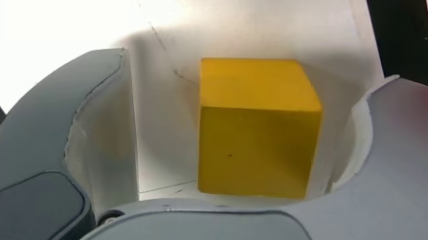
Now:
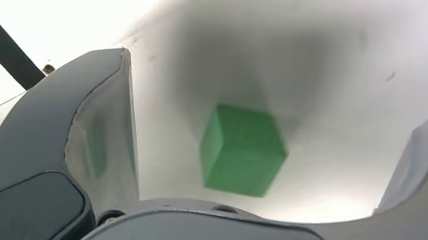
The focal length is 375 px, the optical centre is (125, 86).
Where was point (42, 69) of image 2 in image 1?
hidden
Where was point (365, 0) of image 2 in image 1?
out of view
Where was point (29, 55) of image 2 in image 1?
hidden
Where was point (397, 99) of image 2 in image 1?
out of view
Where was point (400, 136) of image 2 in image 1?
out of view
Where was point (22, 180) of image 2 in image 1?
on the gripper
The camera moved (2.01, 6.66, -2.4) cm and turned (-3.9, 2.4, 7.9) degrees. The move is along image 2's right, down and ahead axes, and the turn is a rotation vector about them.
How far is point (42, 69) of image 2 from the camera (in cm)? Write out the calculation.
Same point in image 1: hidden, so can't triangulate
Estimated depth ≈ 24.6 cm
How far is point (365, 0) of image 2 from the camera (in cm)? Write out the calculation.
Same point in image 1: out of view, so can't triangulate
Estimated depth ≈ 20.3 cm
